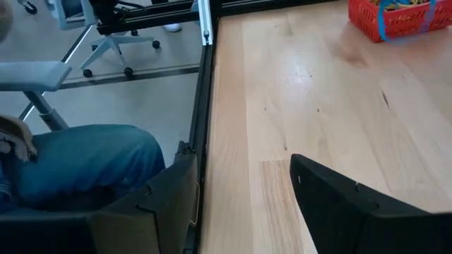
**distance gripper fingertips→the red basket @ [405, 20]? Use centimetres.**
Roughly 38.7 centimetres.

